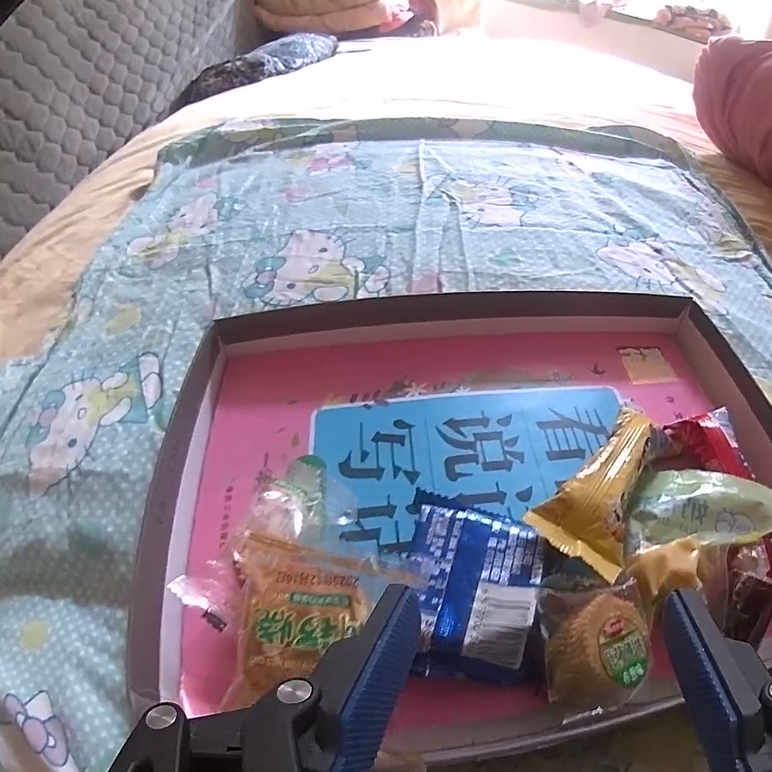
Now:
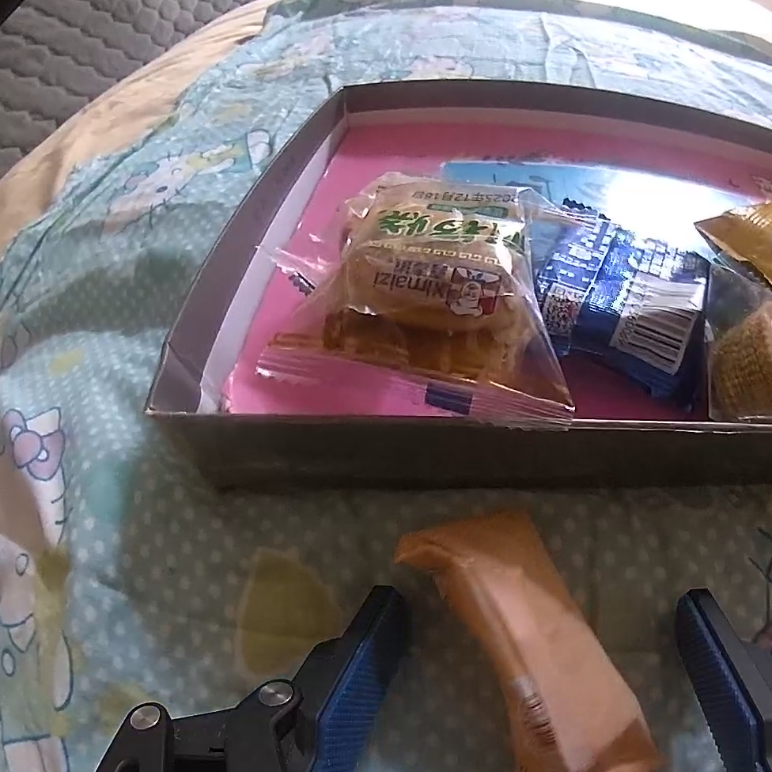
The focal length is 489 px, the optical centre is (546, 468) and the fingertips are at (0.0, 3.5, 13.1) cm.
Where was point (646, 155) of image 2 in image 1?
[511, 353]
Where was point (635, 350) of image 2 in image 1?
[482, 659]
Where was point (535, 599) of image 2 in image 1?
out of view
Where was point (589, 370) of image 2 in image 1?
[447, 681]
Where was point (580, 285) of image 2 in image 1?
[430, 608]
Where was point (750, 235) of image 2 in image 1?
[585, 514]
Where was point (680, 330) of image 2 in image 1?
[517, 640]
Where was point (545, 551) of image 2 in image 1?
out of view
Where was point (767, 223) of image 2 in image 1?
[606, 485]
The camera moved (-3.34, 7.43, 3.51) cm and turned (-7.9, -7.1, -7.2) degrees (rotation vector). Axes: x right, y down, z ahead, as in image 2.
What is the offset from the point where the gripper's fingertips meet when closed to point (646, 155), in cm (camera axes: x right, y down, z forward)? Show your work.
Match in image 1: (511, 353)
Lens distortion: too large to triangulate
Depth by eye ≈ 22.7 cm
Right of the camera ≈ 5.6 cm
Down from the camera ≈ -17.4 cm
Offset = (right, down, depth) - fingertips = (5.6, -17.4, 22.7) - (0.0, 3.5, 13.1) = (5.6, -20.9, 9.6) cm
Between the fingers? no
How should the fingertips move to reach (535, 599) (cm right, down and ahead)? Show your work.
Match in image 1: out of view, so can't triangulate
Depth by eye ≈ 10.2 cm
Right of the camera = (x - centre x) * depth / focal length = (535 - 546) * 10.2 / 489 = -0.2 cm
Down from the camera = (y - centre y) * depth / focal length = (599 - 468) * 10.2 / 489 = 2.7 cm
Offset = (right, down, depth) - fingertips = (-0.2, 2.7, 10.2) - (0.0, 3.5, 13.1) = (-0.2, -0.8, -2.9) cm
Between the fingers? maybe
